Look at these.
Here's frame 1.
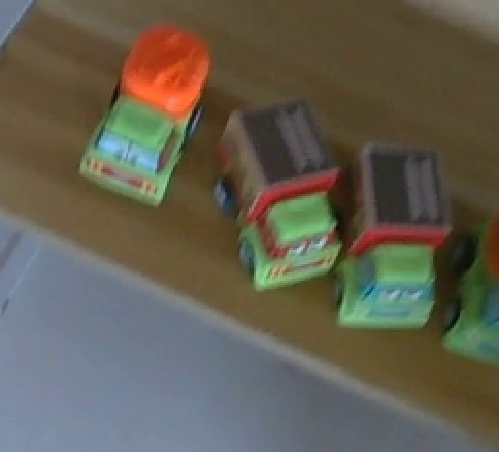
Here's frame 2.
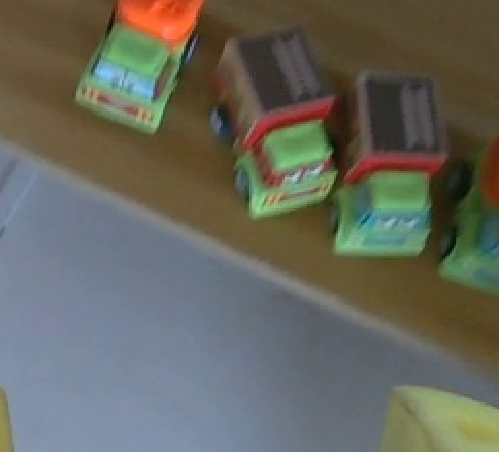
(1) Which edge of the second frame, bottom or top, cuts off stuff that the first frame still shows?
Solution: top
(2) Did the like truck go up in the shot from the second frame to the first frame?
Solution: no
